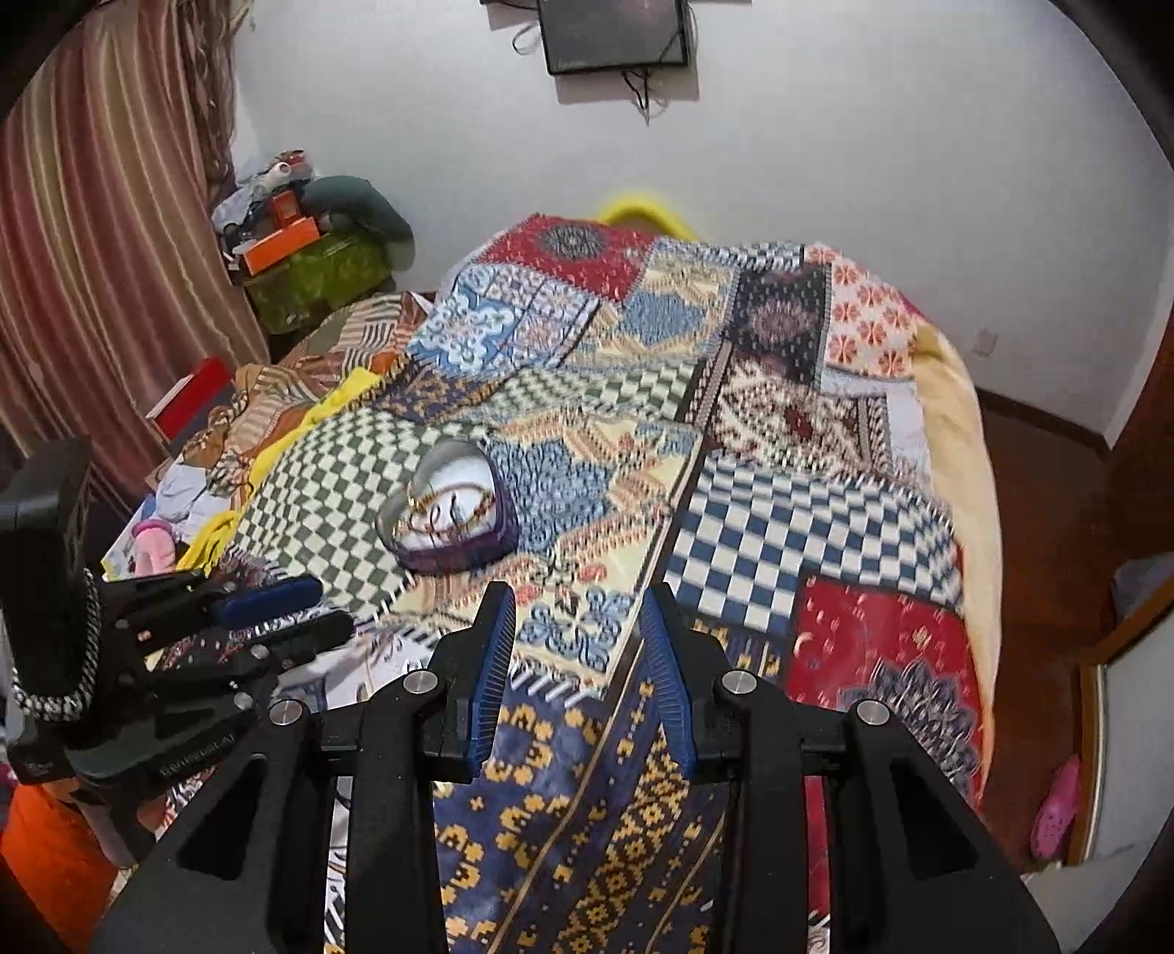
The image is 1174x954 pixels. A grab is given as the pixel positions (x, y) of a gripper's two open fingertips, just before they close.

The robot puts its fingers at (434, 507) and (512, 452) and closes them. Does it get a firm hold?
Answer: Yes

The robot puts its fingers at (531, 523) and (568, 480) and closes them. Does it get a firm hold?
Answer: No

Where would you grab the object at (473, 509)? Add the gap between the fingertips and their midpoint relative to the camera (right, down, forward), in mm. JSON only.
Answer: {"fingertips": [[445, 510], [507, 465]], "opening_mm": 61, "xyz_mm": [-67, 1, 320]}

